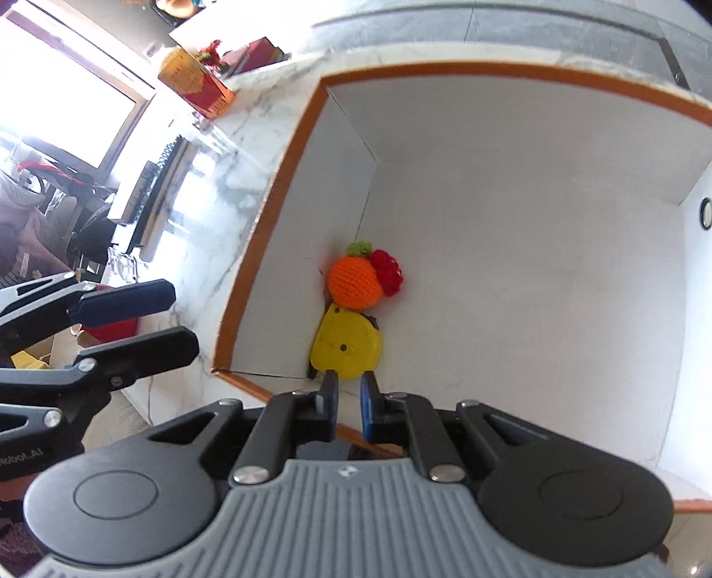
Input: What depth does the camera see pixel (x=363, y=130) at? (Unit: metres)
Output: approximately 0.31 metres
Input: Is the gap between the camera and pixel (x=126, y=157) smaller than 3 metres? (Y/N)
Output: Y
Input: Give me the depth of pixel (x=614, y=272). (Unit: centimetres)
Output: approximately 22 centimetres
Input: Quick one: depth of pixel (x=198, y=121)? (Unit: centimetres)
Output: approximately 57 centimetres
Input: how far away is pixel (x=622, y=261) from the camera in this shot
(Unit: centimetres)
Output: approximately 21 centimetres
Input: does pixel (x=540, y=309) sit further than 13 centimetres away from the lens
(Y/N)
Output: Y
